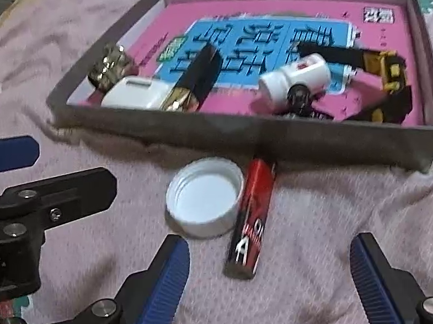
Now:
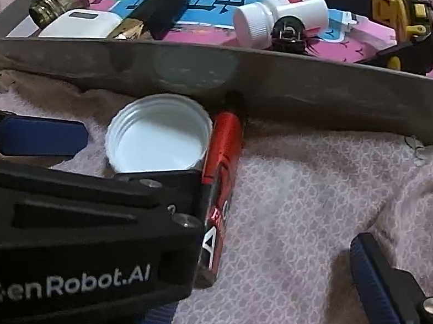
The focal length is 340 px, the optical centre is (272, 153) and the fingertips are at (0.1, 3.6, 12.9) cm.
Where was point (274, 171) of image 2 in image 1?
[296, 197]
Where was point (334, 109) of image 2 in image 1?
[336, 152]
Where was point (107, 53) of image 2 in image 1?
[165, 119]
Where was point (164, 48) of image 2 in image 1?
[209, 117]
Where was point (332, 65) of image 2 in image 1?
[329, 125]
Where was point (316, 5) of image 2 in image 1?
[320, 69]
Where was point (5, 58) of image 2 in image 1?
[74, 119]
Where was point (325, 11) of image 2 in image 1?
[326, 73]
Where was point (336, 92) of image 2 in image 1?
[335, 142]
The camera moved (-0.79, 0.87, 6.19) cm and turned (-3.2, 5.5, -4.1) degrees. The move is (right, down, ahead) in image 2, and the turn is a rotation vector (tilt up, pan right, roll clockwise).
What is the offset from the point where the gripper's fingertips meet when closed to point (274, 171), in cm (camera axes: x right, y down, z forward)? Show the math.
In image 1: (296, 197)
Lens distortion: small
Without the rotation = (296, 197) rotated by (3.2, -5.5, 4.1) degrees = (261, 178)
Disparity in x = 261 - 274 = -13 px
Pixels from centre = 261 - 272 = -11 px
Depth = (focal length * move right - pixels from centre * move ahead) / disparity = (340 * (-0.79) - (-11) * 6.19) / (-13) = (-268.6 - (-68.09)) / (-13) = -200.51 / (-13) = 15.4 cm
Right of the camera = (x - centre x) * depth / focal length = (274 - 272) * 15.4 / 340 = 0.1 cm
Down from the camera = (y - centre y) * depth / focal length = (171 - 153) * 15.4 / 340 = 0.8 cm
Offset = (right, down, depth) - fingertips = (0.1, 0.8, 15.4) - (0.1, 3.6, 12.9) = (0.0, -2.8, 2.5) cm
Between the fingers? no
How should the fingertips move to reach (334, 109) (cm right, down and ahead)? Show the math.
In image 1: (336, 152)
Lens distortion: small
Without the rotation = (336, 152) rotated by (3.2, -5.5, 4.1) degrees = (303, 136)
Disparity in x = 303 - 334 = -31 px
Pixels from centre = 303 - 272 = 31 px
Depth = (focal length * move right - pixels from centre * move ahead) / disparity = (340 * (-0.79) - 31 * 6.19) / (-31) = (-268.6 - 191.89) / (-31) = -460.49 / (-31) = 14.9 cm
Right of the camera = (x - centre x) * depth / focal length = (334 - 272) * 14.9 / 340 = 2.7 cm
Down from the camera = (y - centre y) * depth / focal length = (109 - 153) * 14.9 / 340 = -1.9 cm
Offset = (right, down, depth) - fingertips = (2.7, -1.9, 14.9) - (0.1, 3.6, 12.9) = (2.6, -5.5, 2.0) cm
Between the fingers? no
